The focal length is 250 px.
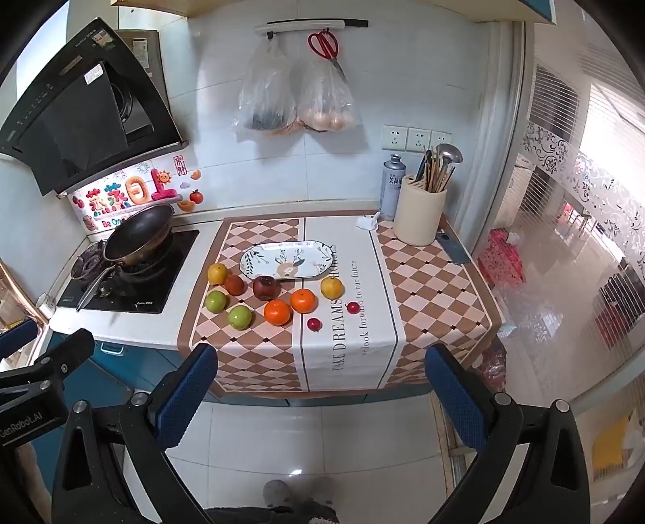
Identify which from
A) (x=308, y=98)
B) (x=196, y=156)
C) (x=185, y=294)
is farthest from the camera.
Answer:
(x=196, y=156)

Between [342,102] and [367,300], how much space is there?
55.5 centimetres

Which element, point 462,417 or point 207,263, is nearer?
point 462,417

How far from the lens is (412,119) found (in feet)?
2.223

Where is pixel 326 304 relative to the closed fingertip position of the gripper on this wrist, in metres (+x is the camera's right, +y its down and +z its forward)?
(0.013, 0.041, 0.506)

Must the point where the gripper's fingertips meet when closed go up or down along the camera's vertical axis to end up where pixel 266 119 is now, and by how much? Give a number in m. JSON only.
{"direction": "up", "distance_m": 0.468}

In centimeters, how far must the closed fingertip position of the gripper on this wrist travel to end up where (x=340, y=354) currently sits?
47.2

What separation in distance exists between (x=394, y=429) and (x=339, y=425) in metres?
0.277

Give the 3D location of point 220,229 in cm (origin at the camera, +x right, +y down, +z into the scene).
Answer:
(-38.3, -17.1, 89.1)

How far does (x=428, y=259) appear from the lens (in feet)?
2.422

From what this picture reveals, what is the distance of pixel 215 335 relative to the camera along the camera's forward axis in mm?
572

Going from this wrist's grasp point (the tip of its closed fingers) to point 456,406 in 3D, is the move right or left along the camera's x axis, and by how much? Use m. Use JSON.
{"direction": "right", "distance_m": 0.051}

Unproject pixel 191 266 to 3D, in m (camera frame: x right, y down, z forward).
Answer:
(-0.433, -0.027, 0.754)

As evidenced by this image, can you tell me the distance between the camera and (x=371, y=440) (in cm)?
99.7

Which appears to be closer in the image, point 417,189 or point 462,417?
point 462,417

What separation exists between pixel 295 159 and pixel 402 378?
31.52 inches

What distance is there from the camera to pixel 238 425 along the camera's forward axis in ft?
3.438

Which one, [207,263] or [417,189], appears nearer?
[417,189]

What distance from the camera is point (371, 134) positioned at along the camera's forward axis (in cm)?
72.7

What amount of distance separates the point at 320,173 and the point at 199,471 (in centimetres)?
148.5

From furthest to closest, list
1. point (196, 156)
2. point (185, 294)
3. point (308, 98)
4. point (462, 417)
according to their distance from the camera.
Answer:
point (196, 156) → point (185, 294) → point (308, 98) → point (462, 417)

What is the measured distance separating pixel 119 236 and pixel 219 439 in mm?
1053

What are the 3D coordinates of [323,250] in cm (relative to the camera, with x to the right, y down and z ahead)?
(1.0, -7.1, 75.2)

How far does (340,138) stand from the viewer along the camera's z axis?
0.738m

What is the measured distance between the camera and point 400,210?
75.2 cm

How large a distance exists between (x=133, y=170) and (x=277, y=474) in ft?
4.855

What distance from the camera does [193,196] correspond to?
2.817 ft
